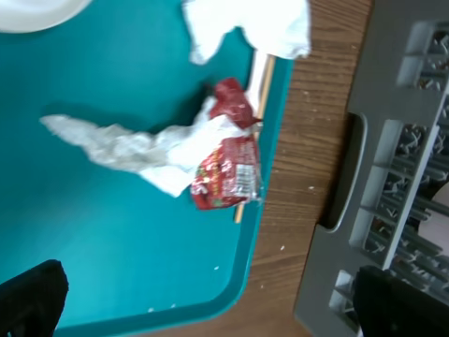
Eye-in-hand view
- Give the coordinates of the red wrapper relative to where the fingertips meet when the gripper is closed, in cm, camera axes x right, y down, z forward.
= (1.4, -1.7, 21.1)
